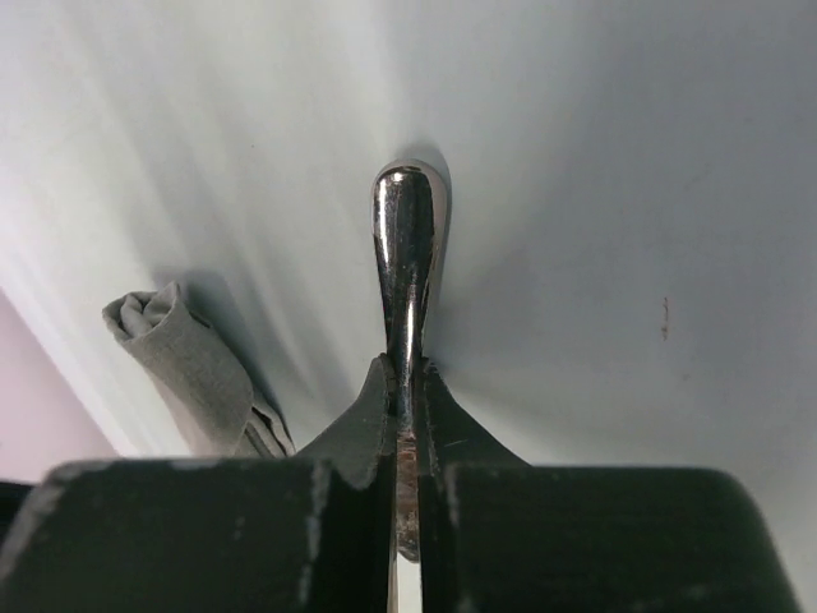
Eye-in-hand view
<question>At what distance from the camera does the cloth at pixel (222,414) appear in cm?</question>
<answer>21.6</answer>
<question>How far to the left or right of where the gripper is pointing is the cloth in cm? Count right as positive.</question>
<answer>-8.2</answer>
